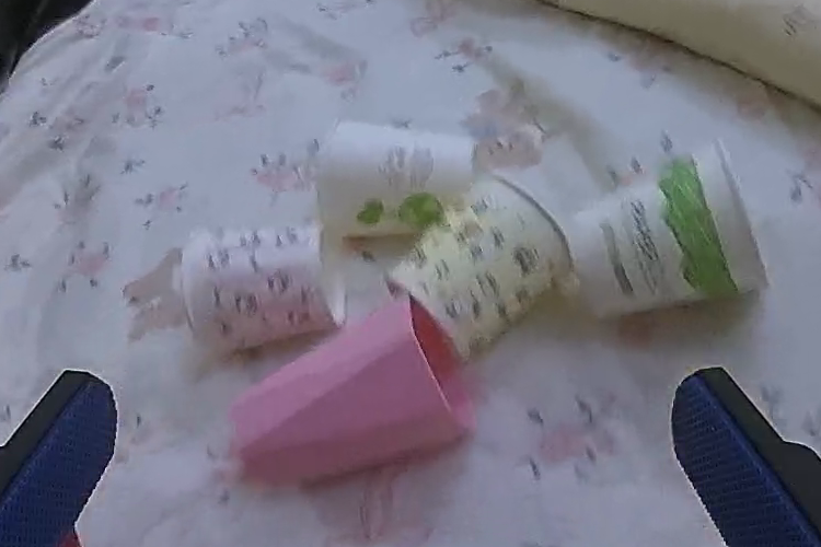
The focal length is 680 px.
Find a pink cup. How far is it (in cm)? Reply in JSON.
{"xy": [382, 392], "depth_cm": 26.3}
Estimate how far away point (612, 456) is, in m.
0.269
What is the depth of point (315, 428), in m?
0.269
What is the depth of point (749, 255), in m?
0.251
